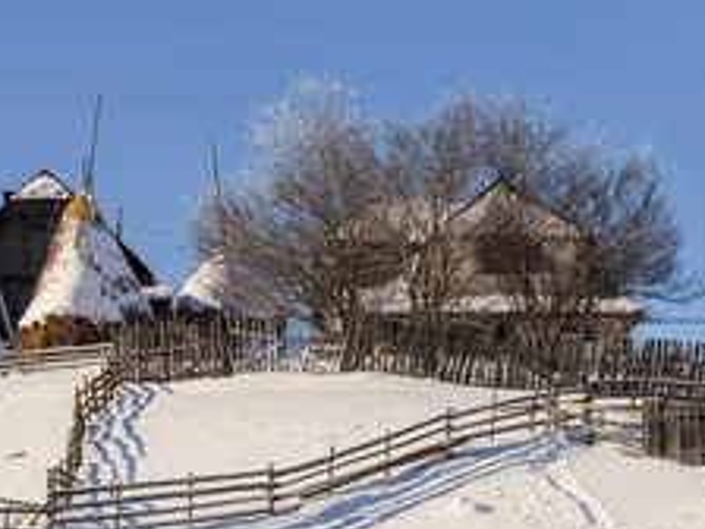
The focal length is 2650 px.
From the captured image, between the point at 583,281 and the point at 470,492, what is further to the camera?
the point at 583,281

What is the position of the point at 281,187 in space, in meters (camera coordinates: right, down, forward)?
(-1.57, -1.71, 58.56)

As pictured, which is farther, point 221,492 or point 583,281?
point 583,281

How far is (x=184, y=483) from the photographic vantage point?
35.8m

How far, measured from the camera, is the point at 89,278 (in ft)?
181

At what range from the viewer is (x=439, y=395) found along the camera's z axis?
1755 inches

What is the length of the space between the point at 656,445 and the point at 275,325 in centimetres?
1343

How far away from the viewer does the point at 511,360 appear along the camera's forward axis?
4826 centimetres

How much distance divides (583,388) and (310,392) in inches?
185

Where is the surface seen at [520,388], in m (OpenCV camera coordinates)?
(2.95, 2.18, 46.40)

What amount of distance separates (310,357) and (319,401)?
19.1 feet

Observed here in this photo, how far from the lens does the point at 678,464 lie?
39031 mm

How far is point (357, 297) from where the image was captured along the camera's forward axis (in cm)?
5695

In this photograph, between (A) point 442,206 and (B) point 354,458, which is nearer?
(B) point 354,458

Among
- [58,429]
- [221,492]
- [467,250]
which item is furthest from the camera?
[467,250]

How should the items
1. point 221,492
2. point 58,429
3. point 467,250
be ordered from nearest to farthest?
point 221,492, point 58,429, point 467,250

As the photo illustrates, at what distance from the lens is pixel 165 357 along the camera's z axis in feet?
158

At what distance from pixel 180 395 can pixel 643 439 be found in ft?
30.1

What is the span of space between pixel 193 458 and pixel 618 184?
22.8 m

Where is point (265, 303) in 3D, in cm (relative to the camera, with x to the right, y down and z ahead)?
(-195, 88, 5969)

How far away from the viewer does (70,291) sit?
54.5m

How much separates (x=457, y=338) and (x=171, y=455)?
48.8 ft

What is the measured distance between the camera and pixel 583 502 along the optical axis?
120 feet
